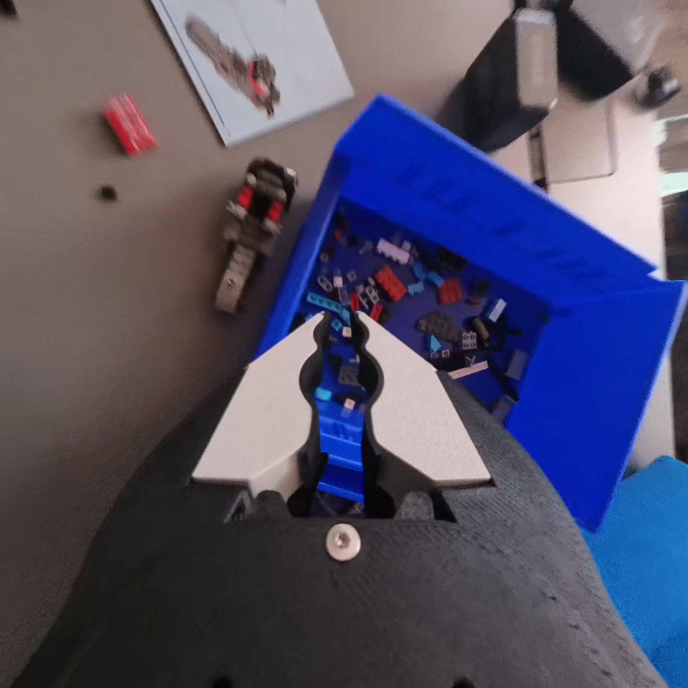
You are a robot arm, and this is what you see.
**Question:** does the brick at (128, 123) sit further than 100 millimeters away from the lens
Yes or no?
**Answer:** yes

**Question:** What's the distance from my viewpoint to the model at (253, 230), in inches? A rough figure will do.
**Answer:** 9

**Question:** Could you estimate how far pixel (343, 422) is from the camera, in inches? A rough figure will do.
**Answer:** 9

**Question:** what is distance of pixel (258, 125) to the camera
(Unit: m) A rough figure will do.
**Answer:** 0.24

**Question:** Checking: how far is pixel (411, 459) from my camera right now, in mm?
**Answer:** 69

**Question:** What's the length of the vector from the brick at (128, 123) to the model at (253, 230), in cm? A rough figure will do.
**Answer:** 12

